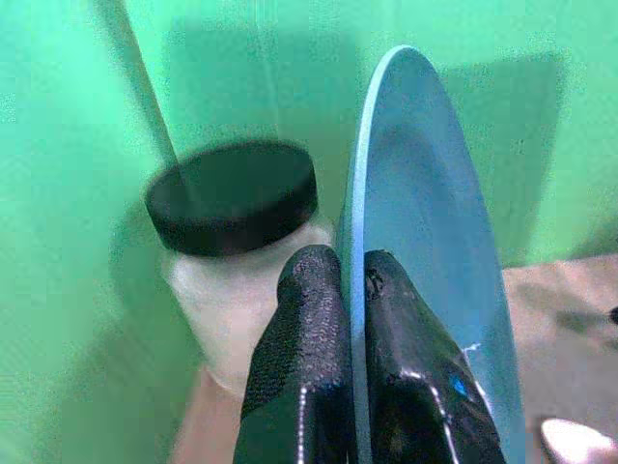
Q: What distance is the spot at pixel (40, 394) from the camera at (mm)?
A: ~164 millimetres
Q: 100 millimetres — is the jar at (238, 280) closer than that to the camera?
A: no
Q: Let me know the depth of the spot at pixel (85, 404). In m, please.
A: ~0.186 metres
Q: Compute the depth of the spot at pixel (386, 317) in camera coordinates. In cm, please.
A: ~6.6 centimetres
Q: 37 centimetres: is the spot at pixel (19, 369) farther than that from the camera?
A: no
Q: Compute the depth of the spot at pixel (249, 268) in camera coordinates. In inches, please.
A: ~8.8 inches
